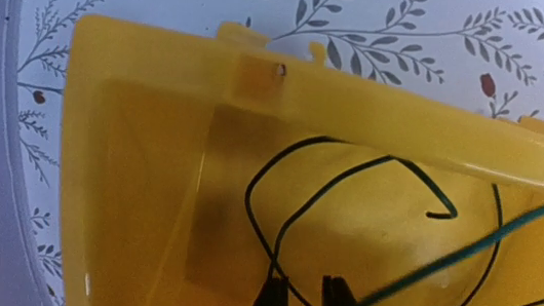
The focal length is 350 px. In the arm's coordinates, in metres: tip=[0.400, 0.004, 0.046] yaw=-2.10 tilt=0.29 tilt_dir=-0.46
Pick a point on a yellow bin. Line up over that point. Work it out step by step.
Yellow bin: at (190, 290)
Spot straight below the gripper: (308, 226)
Error right in the image ≈ -0.053 m
Error up in the image ≈ -0.033 m
Image right, in the arm's axes = (cos(yaw), sin(yaw)) = (cos(-2.10), sin(-2.10)) = (-0.505, -0.863)
Image up, in the arm's axes = (-sin(yaw), cos(yaw)) = (0.863, -0.505)
Move = error right × image right + error up × image up = -0.053 × (-0.505, -0.863) + (-0.033) × (0.863, -0.505) = (-0.002, 0.062) m
Goal = tip + move = (0.400, 0.004) + (-0.002, 0.062) = (0.398, 0.066) m
Length of the move = √((-0.002)² + 0.062²) = 0.062 m
Lined up to begin with (within 0.02 m)? 0.062 ≥ 0.02, so no
